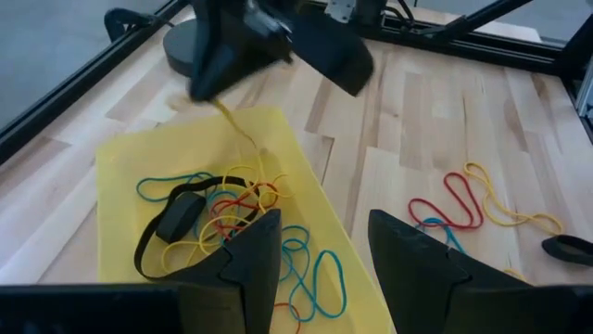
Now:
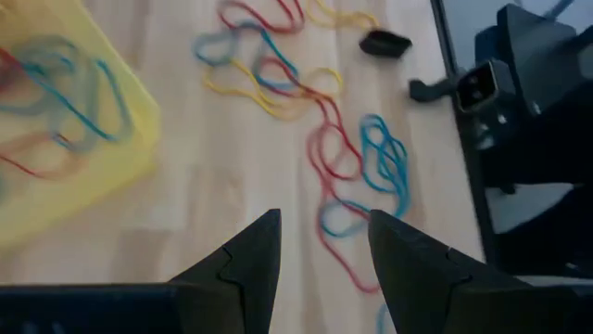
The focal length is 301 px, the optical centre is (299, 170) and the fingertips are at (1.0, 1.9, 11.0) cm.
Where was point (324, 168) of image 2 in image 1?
out of view
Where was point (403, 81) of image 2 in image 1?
out of view
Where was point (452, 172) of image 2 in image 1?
out of view
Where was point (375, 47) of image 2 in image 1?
[563, 252]
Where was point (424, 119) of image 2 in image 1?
out of view
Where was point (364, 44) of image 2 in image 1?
[548, 247]
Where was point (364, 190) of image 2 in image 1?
out of view
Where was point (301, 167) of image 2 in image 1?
out of view
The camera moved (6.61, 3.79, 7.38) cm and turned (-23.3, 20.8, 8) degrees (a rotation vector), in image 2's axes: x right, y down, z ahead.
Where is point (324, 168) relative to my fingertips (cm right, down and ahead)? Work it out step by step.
In image 1: out of view, so can't triangulate
Estimated depth: about 26.4 cm
Right of the camera = (x - centre x) * depth / focal length = (324 - 299) * 26.4 / 301 = 2.2 cm
Down from the camera = (y - centre y) * depth / focal length = (168 - 170) * 26.4 / 301 = -0.2 cm
Offset = (right, down, depth) - fingertips = (2.2, -0.2, 26.4) - (1.0, 1.9, 11.0) = (1.2, -2.1, 15.4) cm
Between the fingers? no
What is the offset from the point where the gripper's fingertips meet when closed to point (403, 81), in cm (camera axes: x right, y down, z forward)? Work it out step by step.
In image 1: out of view, so can't triangulate
Estimated depth: about 32.5 cm
Right of the camera = (x - centre x) * depth / focal length = (403 - 299) * 32.5 / 301 = 11.2 cm
Down from the camera = (y - centre y) * depth / focal length = (81 - 170) * 32.5 / 301 = -9.6 cm
Offset = (right, down, depth) - fingertips = (11.2, -9.6, 32.5) - (1.0, 1.9, 11.0) = (10.2, -11.5, 21.5) cm
Between the fingers? no
